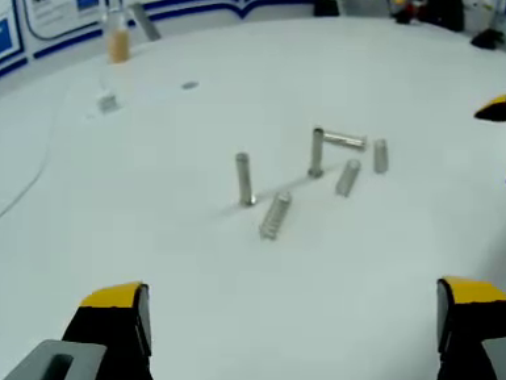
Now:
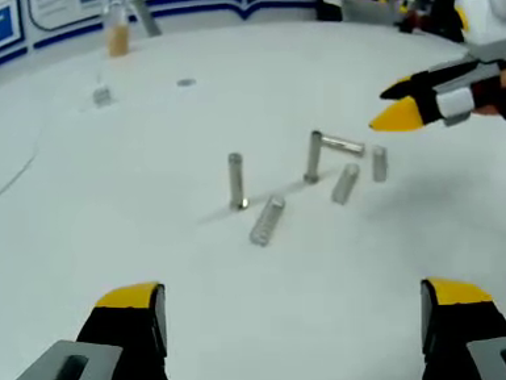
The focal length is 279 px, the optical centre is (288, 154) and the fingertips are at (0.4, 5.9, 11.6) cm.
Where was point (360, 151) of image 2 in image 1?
[362, 146]
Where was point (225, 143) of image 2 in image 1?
[230, 143]
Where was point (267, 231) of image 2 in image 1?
[275, 227]
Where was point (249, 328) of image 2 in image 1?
[260, 321]
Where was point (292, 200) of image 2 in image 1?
[298, 195]
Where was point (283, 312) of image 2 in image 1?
[293, 304]
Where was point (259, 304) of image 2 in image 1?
[270, 297]
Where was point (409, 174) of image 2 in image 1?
[408, 165]
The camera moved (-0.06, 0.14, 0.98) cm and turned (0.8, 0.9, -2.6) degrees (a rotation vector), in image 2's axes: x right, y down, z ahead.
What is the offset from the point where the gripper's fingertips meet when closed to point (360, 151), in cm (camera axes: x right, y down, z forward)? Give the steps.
In image 1: (362, 146)
Lens distortion: small
With the camera's turn undone = (362, 146) rotated by (-0.8, -0.9, 2.6) degrees = (358, 153)
Disparity in x = 358 − 360 = -2 px, too small to triangulate
Depth by eye ≈ 33.8 cm
Right of the camera ≈ 9.0 cm
Down from the camera ≈ -0.3 cm
From the fingertips = (right, down, depth) − fingertips = (9.0, -0.3, 33.8) − (0.4, 5.9, 11.6) = (8.6, -6.2, 22.2) cm
Is that point where the fingertips would close? no
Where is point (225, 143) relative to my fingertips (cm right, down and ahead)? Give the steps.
In image 1: (230, 143)
Lens distortion: small
With the camera's turn undone = (230, 143) rotated by (-0.8, -0.9, 2.6) degrees = (226, 144)
Disparity in x = 226 − 225 = 1 px, too small to triangulate
Depth by eye ≈ 34.8 cm
Right of the camera ≈ -8.0 cm
Down from the camera ≈ -1.3 cm
From the fingertips = (right, down, depth) − fingertips = (-8.0, -1.3, 34.8) − (0.4, 5.9, 11.6) = (-8.4, -7.2, 23.2) cm
Is that point where the fingertips would close? no
